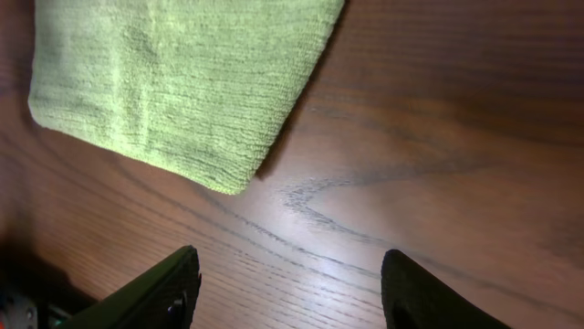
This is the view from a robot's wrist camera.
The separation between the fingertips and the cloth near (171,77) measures 17.4 centimeters.
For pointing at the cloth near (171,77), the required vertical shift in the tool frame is up.
